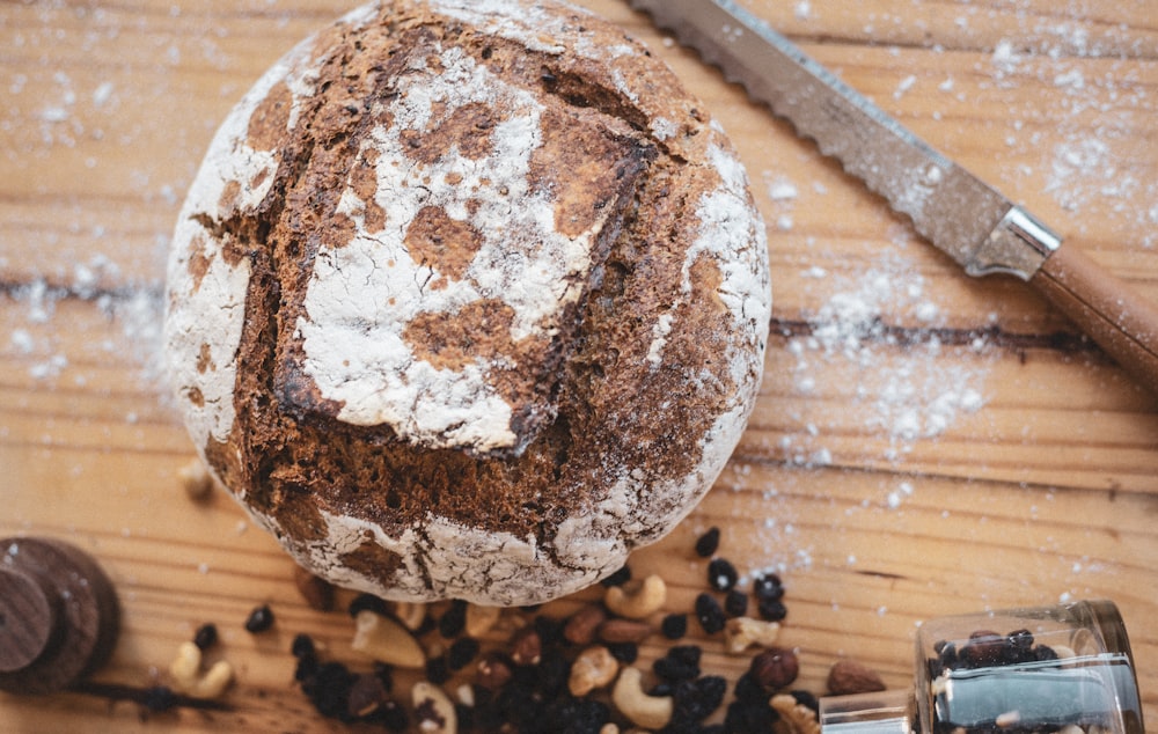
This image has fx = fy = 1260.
the nut seen at [386, 640] breadth: 14 mm
the nut seen at [386, 640] longest visible dimension: 26 mm
the nut seen at [386, 640] z distance from camera: 398 mm
